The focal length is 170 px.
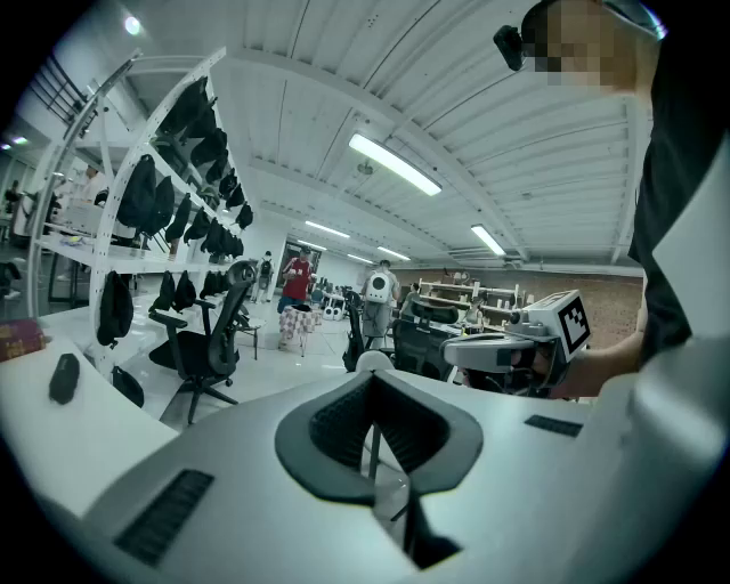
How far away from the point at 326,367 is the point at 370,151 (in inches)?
104.49

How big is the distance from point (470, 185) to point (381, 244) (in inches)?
114.65

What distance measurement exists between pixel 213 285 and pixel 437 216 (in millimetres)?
3657

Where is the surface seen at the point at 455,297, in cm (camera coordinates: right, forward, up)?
(232.8, 423.3, -23.3)

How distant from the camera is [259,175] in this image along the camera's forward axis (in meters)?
2.832

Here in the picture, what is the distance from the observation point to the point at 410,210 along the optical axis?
3.248 metres

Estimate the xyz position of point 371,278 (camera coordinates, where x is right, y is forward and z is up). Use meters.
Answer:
(0.072, 2.972, 0.165)

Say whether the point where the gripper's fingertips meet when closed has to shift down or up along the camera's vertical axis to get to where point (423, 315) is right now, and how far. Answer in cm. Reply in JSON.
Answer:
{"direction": "down", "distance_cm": 12.4}

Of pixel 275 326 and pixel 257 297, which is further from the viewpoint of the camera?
pixel 257 297

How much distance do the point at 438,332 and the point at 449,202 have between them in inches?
99.20

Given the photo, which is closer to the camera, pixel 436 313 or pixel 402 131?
pixel 436 313

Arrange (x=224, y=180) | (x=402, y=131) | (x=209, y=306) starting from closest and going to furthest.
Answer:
(x=224, y=180) → (x=209, y=306) → (x=402, y=131)

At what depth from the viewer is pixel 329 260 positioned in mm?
4562

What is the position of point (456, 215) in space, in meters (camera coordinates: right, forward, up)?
(1.681, 2.875, 1.378)

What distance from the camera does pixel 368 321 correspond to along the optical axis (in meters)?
2.970

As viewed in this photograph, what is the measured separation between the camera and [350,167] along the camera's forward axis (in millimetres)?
2369

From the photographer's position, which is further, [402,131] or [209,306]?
[402,131]

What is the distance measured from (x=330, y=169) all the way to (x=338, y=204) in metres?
1.180

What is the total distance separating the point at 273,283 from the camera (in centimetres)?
509.9

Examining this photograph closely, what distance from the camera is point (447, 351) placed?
0.155m

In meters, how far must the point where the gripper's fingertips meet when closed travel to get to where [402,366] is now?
1.278

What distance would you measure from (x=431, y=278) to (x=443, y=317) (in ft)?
12.496

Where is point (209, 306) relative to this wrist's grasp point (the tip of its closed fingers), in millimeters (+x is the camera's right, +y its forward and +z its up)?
(-1335, 1036, -98)

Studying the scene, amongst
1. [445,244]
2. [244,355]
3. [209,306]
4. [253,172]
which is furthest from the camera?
[445,244]

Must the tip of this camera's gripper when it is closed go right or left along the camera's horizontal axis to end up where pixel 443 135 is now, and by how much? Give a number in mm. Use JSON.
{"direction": "right", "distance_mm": 832}

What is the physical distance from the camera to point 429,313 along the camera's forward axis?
3.490 feet

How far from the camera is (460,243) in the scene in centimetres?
403.7
